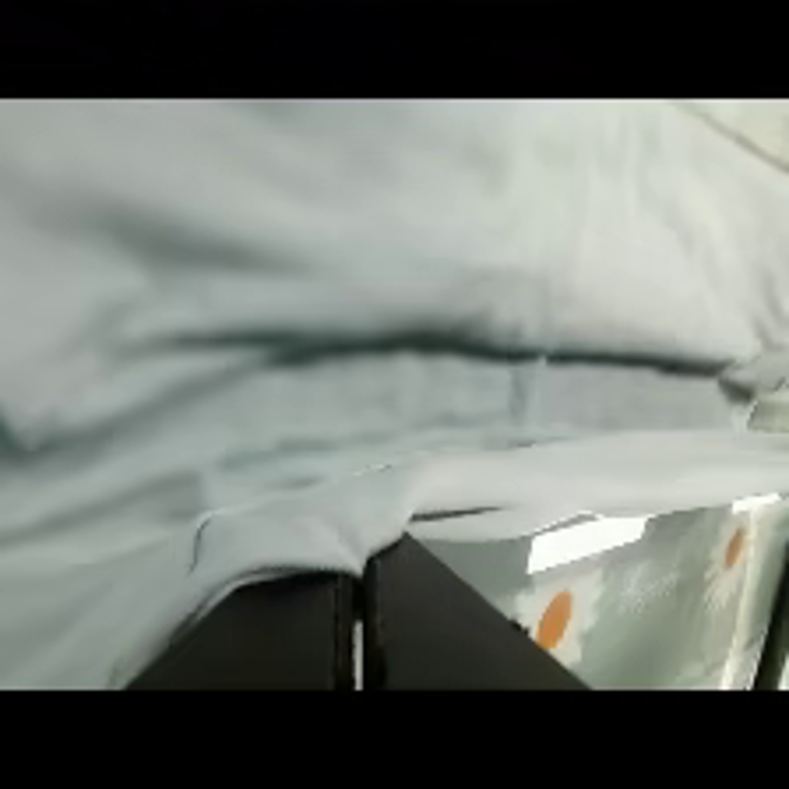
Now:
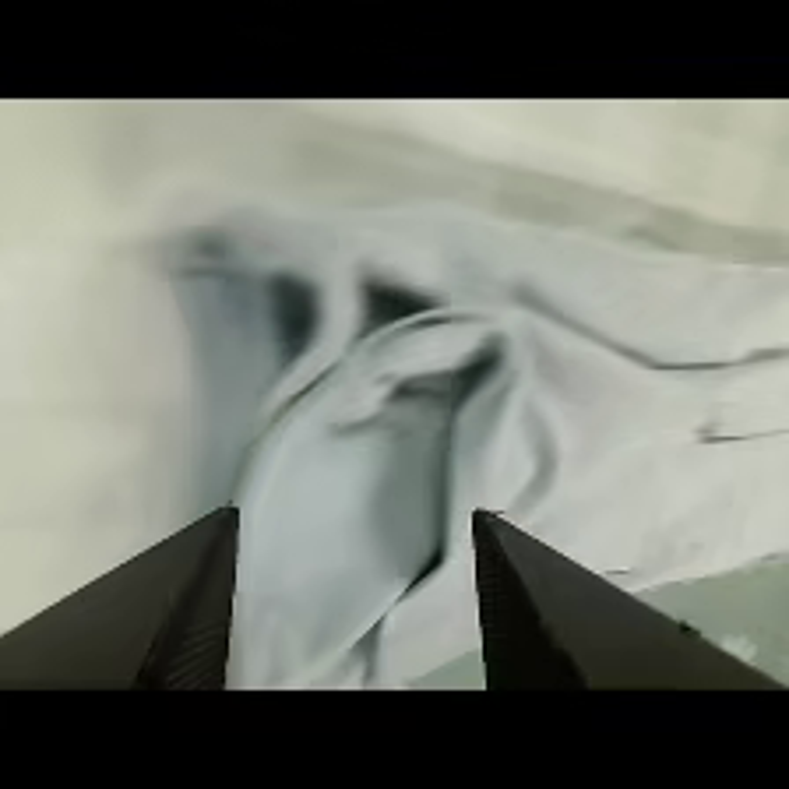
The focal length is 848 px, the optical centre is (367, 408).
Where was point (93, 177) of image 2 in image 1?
out of view
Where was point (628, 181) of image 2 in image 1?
out of view
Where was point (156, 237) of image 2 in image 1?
out of view
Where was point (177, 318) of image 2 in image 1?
out of view
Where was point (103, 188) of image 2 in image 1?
out of view
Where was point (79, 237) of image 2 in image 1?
out of view
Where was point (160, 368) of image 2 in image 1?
out of view
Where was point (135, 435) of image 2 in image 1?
out of view
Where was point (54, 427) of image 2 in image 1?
out of view
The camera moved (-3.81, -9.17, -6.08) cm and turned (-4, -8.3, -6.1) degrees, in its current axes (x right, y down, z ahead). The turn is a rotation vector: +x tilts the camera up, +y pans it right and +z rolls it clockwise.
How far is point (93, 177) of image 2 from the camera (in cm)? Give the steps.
Match in image 1: out of view, so can't triangulate
Estimated depth ~ 20.7 cm
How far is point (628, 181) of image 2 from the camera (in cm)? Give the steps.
Match in image 1: out of view, so can't triangulate
Estimated depth ~ 32.7 cm
